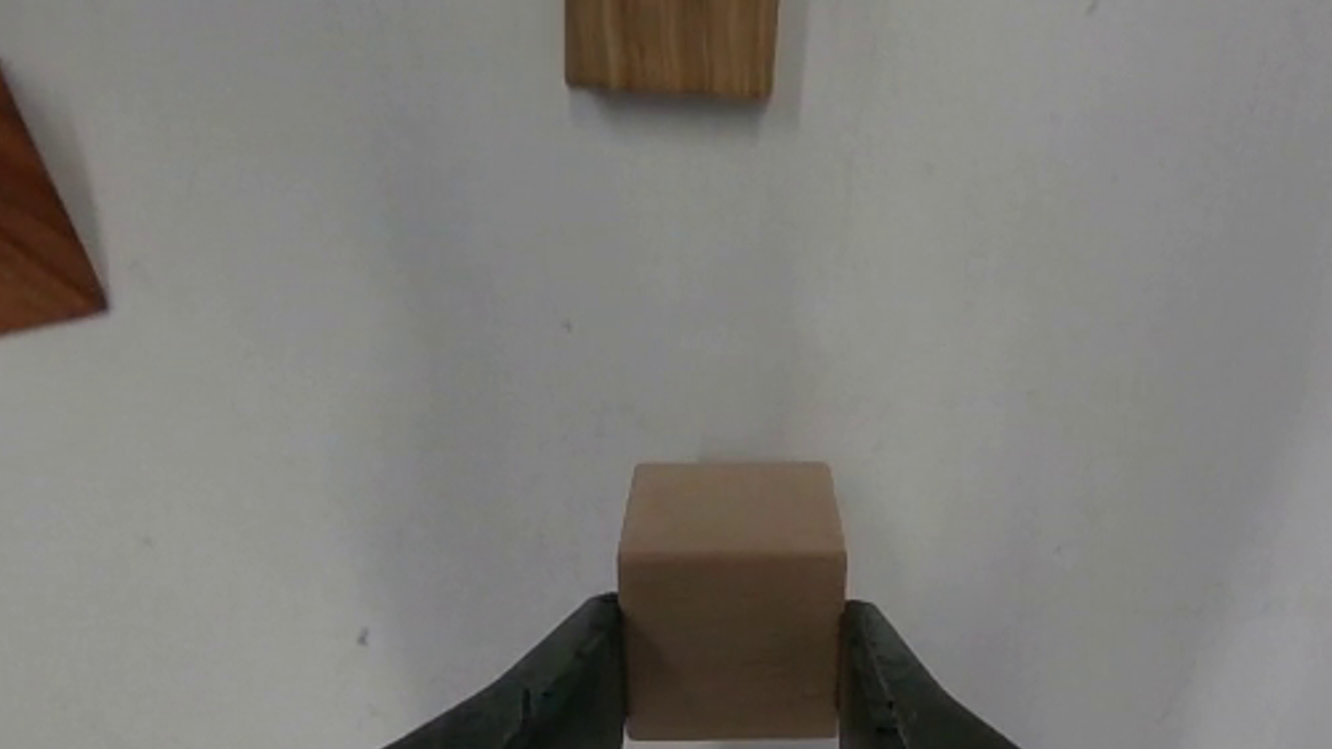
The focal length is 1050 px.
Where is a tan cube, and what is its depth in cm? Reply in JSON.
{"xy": [733, 566], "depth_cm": 13.6}
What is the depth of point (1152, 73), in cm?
16.0
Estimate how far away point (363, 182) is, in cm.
16.5
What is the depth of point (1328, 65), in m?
0.16
